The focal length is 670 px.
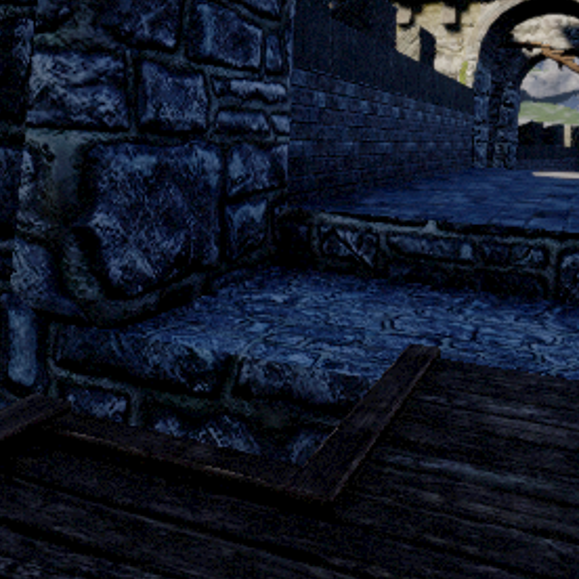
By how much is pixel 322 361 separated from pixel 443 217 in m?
2.39

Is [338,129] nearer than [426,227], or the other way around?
[426,227]

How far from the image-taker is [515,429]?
2.60m

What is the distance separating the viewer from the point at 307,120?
565 centimetres

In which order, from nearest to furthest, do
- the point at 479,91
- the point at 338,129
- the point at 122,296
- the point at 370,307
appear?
the point at 122,296 → the point at 370,307 → the point at 338,129 → the point at 479,91

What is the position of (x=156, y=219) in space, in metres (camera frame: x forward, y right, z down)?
(3.80, -0.74, -0.41)

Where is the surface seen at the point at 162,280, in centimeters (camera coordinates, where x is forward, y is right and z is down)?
(396, -72, -8)

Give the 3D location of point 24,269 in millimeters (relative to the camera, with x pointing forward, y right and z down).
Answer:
(3515, -1334, -128)

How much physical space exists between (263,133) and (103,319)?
1.90 meters

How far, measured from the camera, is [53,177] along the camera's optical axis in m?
3.33

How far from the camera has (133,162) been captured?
3.52 meters

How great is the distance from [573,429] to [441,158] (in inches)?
355

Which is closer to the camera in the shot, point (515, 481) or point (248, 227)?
point (515, 481)

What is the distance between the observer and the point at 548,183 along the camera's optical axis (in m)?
9.82

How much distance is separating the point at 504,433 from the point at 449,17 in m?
12.9

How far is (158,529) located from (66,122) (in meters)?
2.07

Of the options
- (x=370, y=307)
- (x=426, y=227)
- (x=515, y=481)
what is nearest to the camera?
(x=515, y=481)

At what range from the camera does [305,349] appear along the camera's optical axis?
11.5 ft

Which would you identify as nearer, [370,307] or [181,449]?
[181,449]

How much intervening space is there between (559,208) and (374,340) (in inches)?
132

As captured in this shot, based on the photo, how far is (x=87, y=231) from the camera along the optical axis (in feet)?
11.1

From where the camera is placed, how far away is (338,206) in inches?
216

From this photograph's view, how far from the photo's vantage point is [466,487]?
86.4 inches
